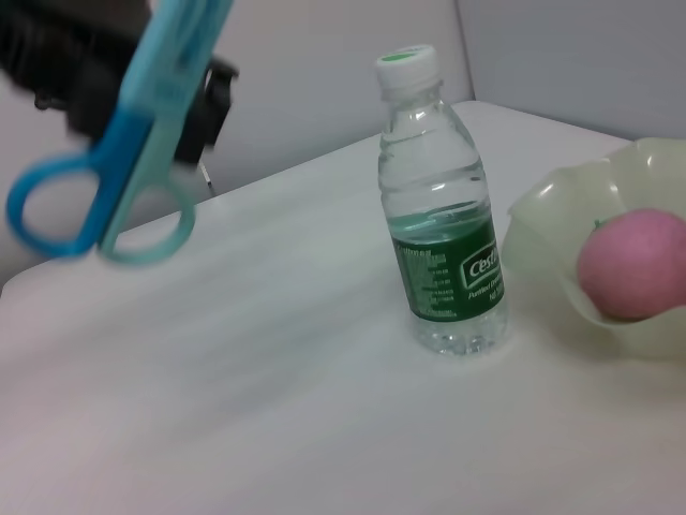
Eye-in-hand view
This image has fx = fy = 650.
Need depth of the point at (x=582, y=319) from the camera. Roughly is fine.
approximately 40 centimetres
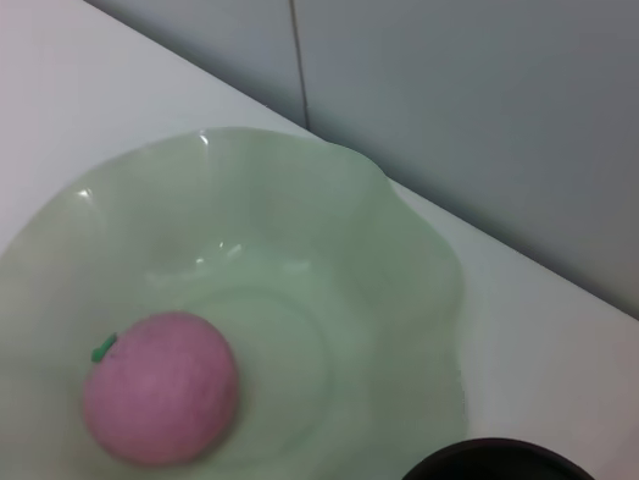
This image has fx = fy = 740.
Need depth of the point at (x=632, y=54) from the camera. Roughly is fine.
approximately 26 centimetres
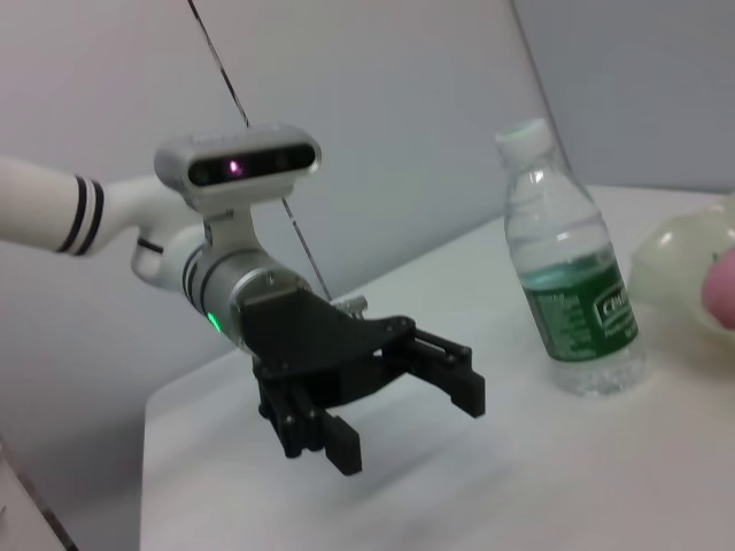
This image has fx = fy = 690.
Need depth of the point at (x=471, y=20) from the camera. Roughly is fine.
approximately 84 centimetres
